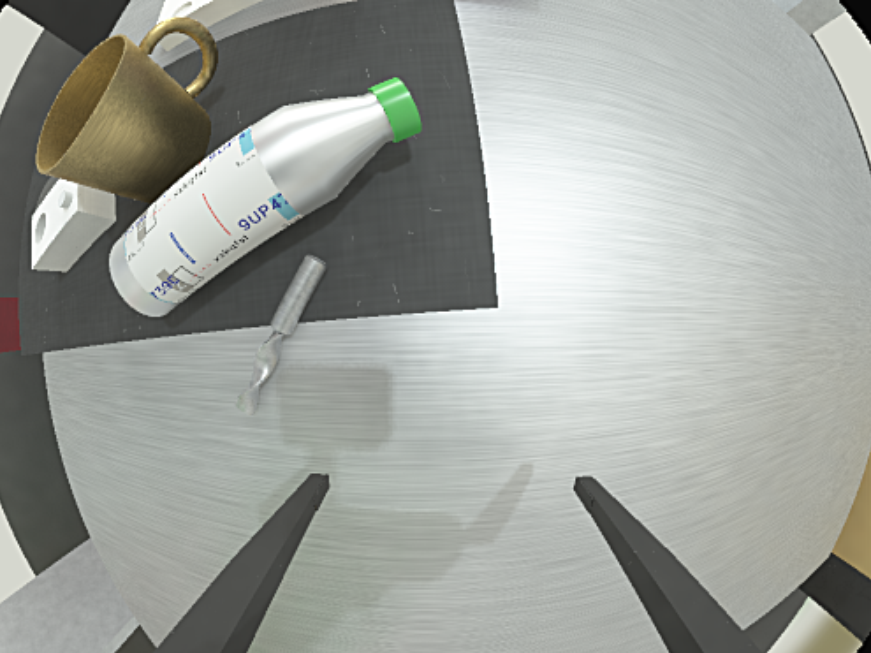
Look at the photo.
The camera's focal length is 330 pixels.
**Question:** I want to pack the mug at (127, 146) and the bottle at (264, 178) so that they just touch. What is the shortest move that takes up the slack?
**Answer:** 25 millimetres

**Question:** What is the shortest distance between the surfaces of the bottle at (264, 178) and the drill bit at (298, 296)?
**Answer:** 17 millimetres

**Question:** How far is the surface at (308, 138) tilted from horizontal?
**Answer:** 30 degrees

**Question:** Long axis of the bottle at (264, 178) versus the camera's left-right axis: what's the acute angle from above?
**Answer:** 27 degrees

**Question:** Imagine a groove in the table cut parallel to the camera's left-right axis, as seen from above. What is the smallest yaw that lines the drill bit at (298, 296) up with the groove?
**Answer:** 59 degrees

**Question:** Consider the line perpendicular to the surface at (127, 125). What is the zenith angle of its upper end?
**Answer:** 89 degrees

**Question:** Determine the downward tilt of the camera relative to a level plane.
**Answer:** 87 degrees

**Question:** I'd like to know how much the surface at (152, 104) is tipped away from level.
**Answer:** 88 degrees

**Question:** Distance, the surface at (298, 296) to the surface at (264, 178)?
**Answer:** 59 millimetres

